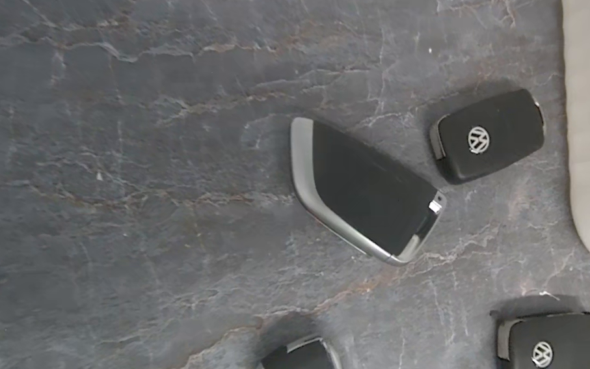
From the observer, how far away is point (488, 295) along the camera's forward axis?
0.210m

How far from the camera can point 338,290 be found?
19.7 centimetres

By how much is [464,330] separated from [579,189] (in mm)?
96

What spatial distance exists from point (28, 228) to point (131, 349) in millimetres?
53

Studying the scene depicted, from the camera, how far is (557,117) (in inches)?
8.88

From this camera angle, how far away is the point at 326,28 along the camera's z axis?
0.206 metres

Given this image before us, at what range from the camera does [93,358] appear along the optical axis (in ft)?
0.589

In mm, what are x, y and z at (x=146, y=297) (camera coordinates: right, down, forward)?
(-53, 40, 184)

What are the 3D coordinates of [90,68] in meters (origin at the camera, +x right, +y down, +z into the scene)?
(-0.072, -0.040, 0.188)

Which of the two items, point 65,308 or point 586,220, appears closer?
point 65,308

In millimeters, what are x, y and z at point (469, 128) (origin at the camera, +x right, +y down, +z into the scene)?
(84, -25, 197)

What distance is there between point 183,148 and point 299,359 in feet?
0.297

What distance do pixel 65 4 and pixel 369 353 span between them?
177 millimetres

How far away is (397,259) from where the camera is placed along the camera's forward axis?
0.188m

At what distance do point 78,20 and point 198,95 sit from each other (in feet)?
0.152

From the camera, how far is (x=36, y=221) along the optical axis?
7.11 inches

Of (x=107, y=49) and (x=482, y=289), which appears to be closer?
(x=107, y=49)

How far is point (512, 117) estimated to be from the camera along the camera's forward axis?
0.202 meters

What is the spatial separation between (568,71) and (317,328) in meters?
0.186

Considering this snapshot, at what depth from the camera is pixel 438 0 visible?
21.7 cm

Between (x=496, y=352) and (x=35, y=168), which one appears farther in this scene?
(x=496, y=352)
